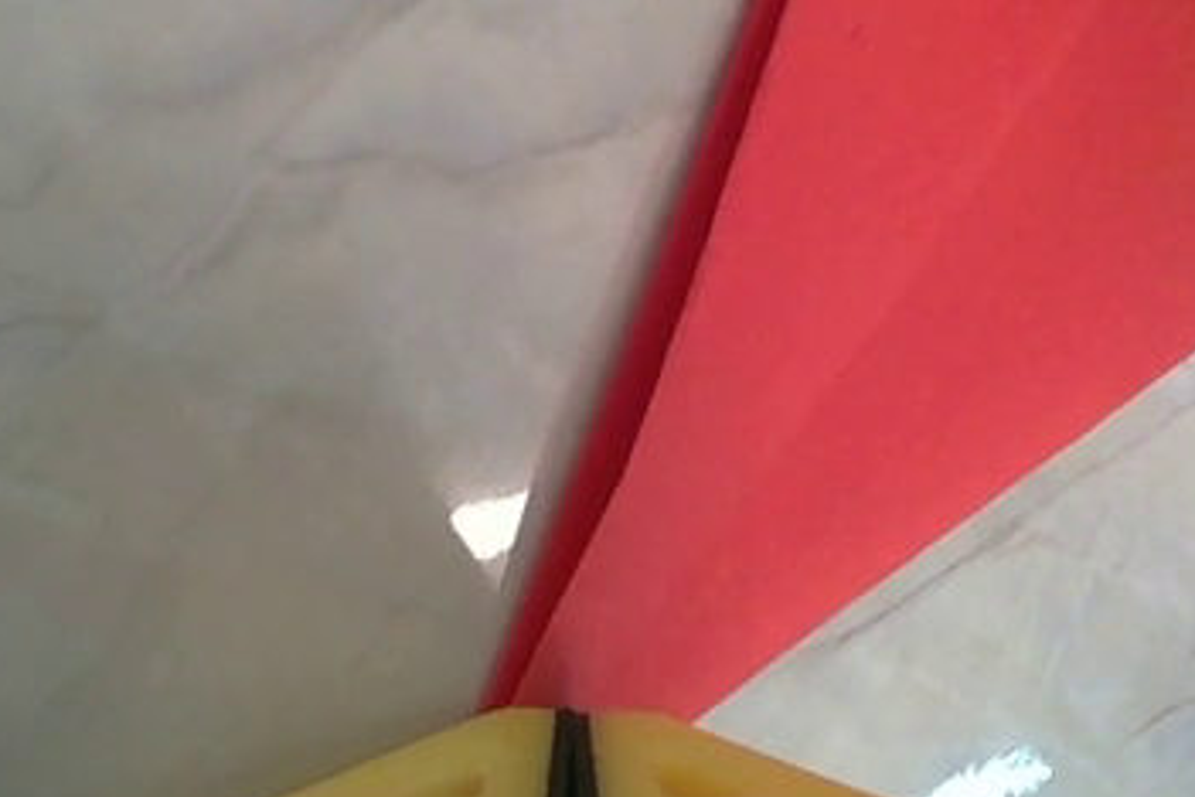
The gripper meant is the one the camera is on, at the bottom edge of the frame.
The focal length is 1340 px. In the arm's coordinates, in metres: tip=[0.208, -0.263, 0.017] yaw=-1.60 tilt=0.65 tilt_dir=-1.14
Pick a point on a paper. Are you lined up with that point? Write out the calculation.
Paper: pixel (1057, 202)
Where the gripper would land if lowered straight down: (545, 760)
Error right in the picture ≈ 0.052 m
Error up in the picture ≈ 0.037 m
Picture right, in the arm's axes = (cos(yaw), sin(yaw)) = (cos(-1.60), sin(-1.60)) = (-0.029, -1.000)
Picture up, in the arm's axes = (-sin(yaw), cos(yaw)) = (1.000, -0.029)
Move = error right * picture right + error up * picture up = 0.052 * (-0.029, -1.000) + 0.037 * (1.000, -0.029) = (0.035, -0.053) m
Goal = tip + move = (0.208, -0.263) + (0.035, -0.053) = (0.243, -0.316) m
Length of the move = sqrt(0.035^2 + (-0.053)^2) = 0.064 m
Lined up (within 0.02 m)? 0.064 >= 0.02, so no
